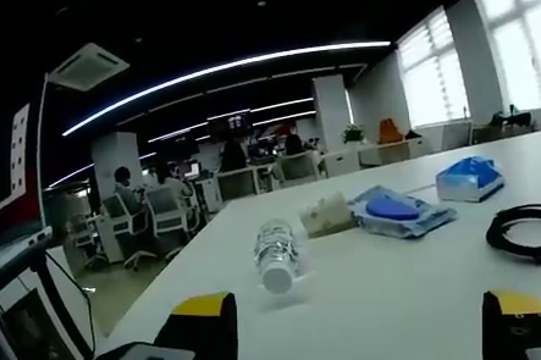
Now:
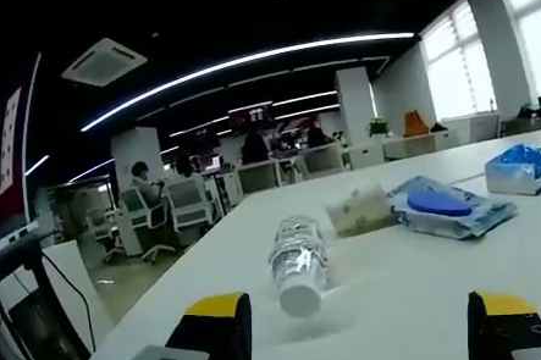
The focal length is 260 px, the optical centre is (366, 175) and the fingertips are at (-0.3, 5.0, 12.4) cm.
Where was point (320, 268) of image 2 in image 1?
[293, 262]
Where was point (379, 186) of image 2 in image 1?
[341, 195]
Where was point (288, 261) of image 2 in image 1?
[269, 254]
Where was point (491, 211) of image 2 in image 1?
[432, 216]
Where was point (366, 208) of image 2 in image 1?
[331, 213]
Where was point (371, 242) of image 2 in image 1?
[334, 242]
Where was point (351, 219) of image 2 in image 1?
[318, 223]
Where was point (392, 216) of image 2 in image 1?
[352, 220]
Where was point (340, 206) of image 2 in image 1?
[309, 213]
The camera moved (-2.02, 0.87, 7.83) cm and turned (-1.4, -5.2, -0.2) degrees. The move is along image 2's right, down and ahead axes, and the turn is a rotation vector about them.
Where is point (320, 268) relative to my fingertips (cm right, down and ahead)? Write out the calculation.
In image 1: (293, 262)
Lens distortion: too large to triangulate
Depth: about 21.1 cm
Right of the camera: about -3.9 cm
Down from the camera: about 8.0 cm
Offset = (right, down, depth) - fingertips = (-3.9, 8.0, 21.1) - (-0.3, 5.0, 12.4) = (-3.6, 3.0, 8.7) cm
Between the fingers? no
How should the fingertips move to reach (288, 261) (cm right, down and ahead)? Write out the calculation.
In image 1: (269, 254)
Lens distortion: too large to triangulate
Depth: about 20.6 cm
Right of the camera: about -6.6 cm
Down from the camera: about 7.3 cm
Offset = (right, down, depth) - fingertips = (-6.6, 7.3, 20.6) - (-0.3, 5.0, 12.4) = (-6.3, 2.3, 8.2) cm
Between the fingers? no
